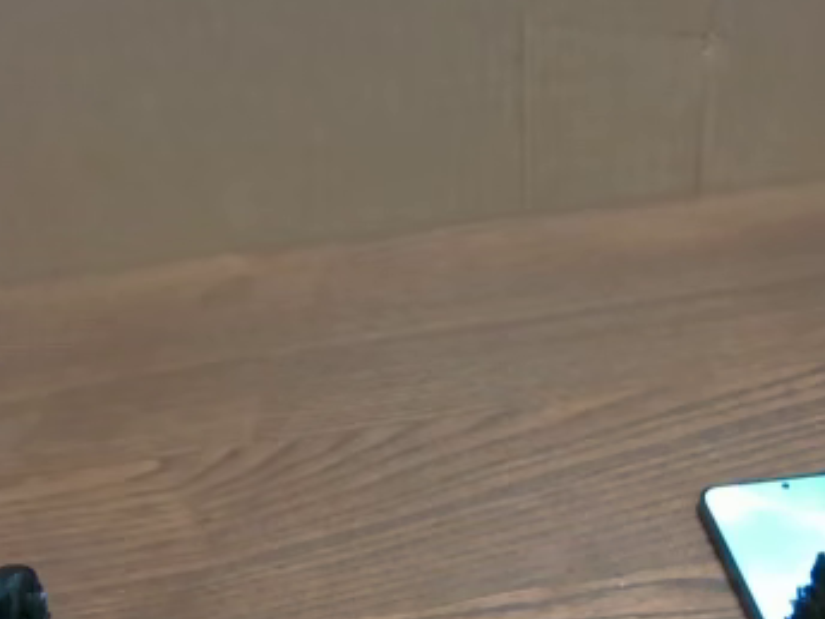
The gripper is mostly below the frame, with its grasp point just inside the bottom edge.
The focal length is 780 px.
### In gripper-forward terms, how far away is the phone from the tips?
0.179 meters.

### how far is the phone off the gripper centerline, left or right?
Right by 0.141 meters.

